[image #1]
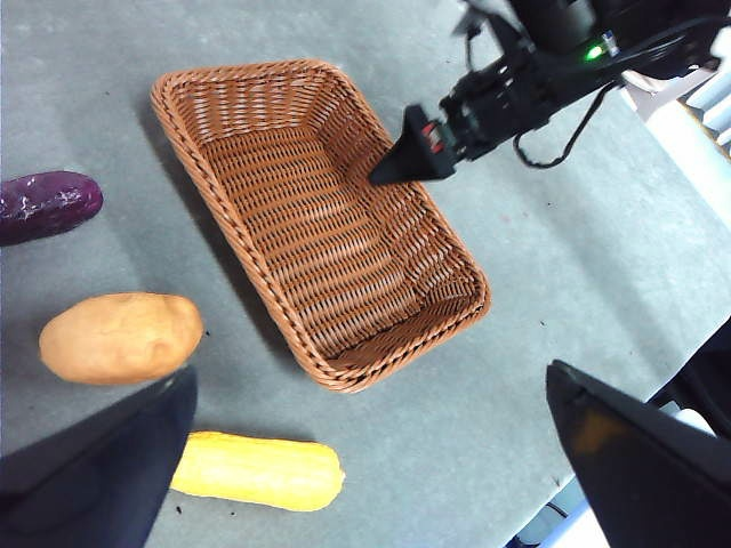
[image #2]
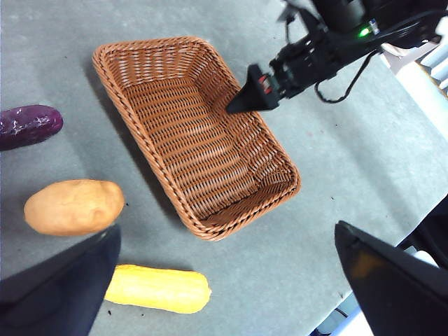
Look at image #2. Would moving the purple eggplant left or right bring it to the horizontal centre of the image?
right
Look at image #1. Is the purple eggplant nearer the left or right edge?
left
